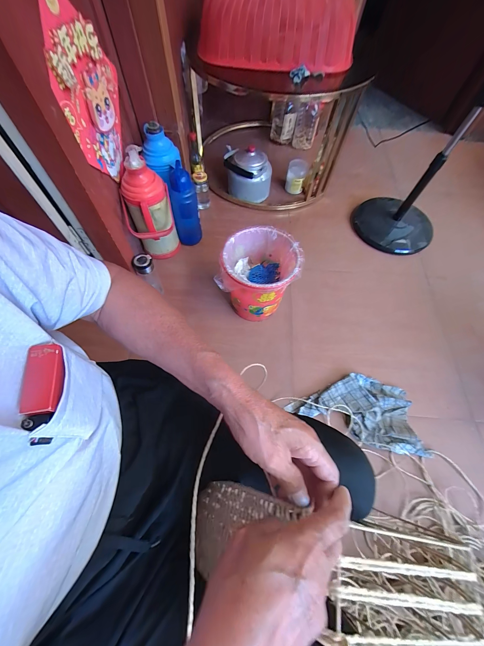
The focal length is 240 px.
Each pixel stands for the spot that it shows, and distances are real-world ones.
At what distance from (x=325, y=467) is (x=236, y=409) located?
11.3 cm

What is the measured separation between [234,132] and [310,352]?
1.424 metres

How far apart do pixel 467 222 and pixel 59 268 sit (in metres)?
1.610

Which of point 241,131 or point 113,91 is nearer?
point 113,91

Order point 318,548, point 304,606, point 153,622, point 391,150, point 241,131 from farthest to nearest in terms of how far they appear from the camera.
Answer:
point 241,131 > point 391,150 > point 153,622 > point 318,548 > point 304,606

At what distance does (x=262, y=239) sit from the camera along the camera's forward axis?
862 millimetres

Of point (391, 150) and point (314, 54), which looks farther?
point (391, 150)

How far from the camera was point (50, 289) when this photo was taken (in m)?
0.234

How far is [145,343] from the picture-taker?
1.000 feet

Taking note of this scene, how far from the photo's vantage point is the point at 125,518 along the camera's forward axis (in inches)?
10.81

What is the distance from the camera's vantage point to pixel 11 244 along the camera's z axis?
20.5cm

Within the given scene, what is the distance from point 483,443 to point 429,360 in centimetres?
28.6

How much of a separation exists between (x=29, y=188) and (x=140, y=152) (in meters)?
0.361

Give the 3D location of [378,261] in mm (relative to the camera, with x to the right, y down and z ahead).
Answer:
(600, -262, 1094)

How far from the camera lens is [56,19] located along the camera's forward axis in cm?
53.3

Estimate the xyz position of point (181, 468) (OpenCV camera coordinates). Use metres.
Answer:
(-0.083, 0.203, 0.328)

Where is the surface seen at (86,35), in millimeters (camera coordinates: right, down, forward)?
(-369, -675, 598)

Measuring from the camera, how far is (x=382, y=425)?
0.778m

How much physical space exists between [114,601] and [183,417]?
204 millimetres

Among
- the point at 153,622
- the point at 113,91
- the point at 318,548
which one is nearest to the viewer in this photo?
the point at 318,548

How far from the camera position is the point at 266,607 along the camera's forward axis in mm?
165

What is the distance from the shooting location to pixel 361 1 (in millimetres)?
1295

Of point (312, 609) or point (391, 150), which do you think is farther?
point (391, 150)
